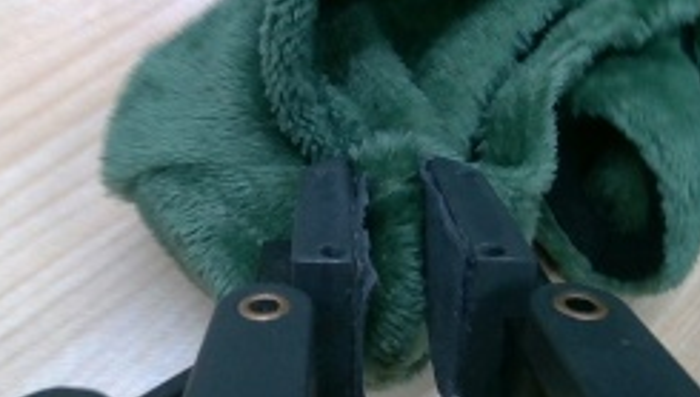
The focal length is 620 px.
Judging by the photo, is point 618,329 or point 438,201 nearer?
point 618,329

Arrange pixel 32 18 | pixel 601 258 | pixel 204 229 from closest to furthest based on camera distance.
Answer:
pixel 204 229 < pixel 601 258 < pixel 32 18

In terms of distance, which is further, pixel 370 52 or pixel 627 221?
pixel 627 221

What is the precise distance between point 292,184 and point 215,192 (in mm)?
15

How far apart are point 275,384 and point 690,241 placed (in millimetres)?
120

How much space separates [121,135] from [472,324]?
0.254 feet

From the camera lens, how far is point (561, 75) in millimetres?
137

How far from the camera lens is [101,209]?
16.6 cm

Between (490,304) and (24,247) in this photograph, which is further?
(24,247)

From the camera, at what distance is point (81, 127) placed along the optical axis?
7.01 inches

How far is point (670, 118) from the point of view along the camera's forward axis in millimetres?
139

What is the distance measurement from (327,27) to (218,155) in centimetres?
3.4

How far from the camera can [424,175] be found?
0.096 m

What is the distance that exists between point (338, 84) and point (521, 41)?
53mm

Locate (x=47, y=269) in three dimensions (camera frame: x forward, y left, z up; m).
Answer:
(0.158, 0.079, -0.018)

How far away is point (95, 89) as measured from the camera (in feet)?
0.605

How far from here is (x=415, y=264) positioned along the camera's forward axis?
97 millimetres

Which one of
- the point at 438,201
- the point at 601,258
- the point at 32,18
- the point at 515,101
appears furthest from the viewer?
the point at 32,18

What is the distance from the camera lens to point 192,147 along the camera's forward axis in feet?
0.373

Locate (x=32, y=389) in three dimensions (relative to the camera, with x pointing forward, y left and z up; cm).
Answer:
(14.4, 7.5, -4.5)

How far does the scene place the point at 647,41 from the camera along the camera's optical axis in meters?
0.144

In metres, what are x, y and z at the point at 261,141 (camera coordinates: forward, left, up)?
(0.115, 0.017, 0.011)
